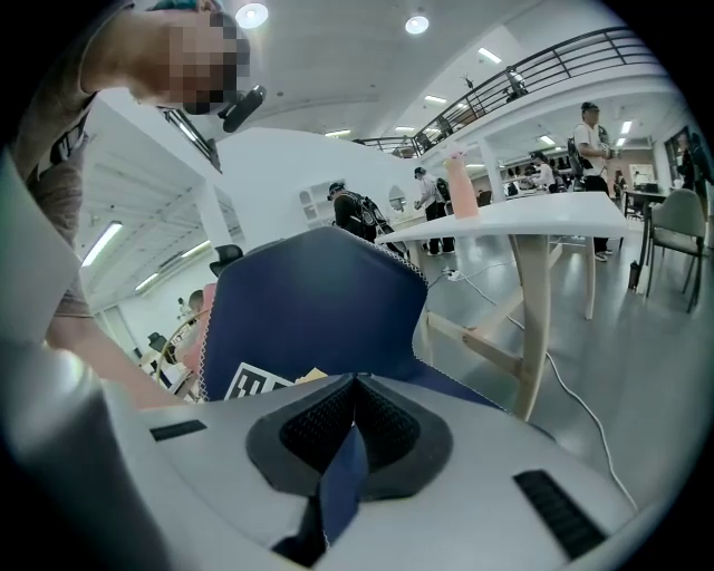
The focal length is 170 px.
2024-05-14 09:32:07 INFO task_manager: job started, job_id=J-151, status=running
Work out how far pixel 245,178 is from the camera's viewpoint.
=> 2.35 metres
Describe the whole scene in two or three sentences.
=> A gripper is held close to a piece of furniture in a large, bright indoor space with white walls and ceiling lights. A person leans in at the left, and several other people stand or work in the background. A white-topped table with wooden legs is on the right, and a railing runs along an upper level.
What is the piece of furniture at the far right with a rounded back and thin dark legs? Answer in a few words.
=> A chair
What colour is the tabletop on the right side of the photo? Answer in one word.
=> White
Pixel 407,185 closer than pixel 412,294? (Y/N)
=> N
I'm trying to tell which is farther from the camera, pixel 436,282 or pixel 242,167.
=> Pixel 242,167
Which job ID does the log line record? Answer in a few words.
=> J-151
Distance of the chair near 312,308 from the lens?
=> 0.32 metres
